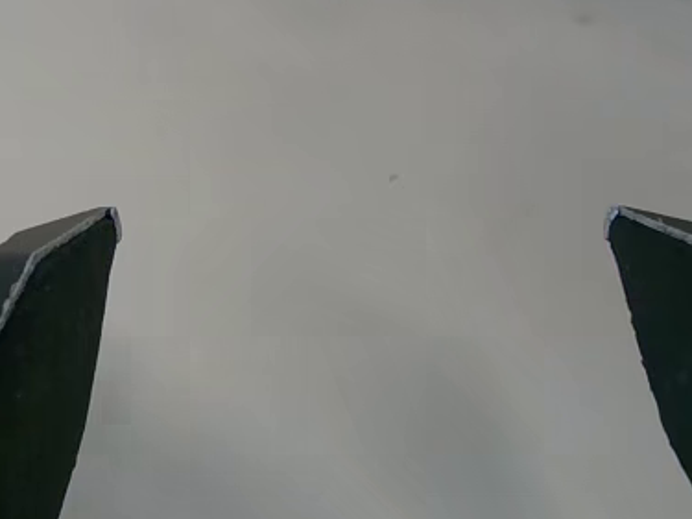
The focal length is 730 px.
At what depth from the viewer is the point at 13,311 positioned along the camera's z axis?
0.067 metres

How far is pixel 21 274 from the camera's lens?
0.232 ft

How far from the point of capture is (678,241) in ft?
0.285

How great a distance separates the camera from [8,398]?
2.60 inches

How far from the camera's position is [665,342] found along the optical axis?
91 mm
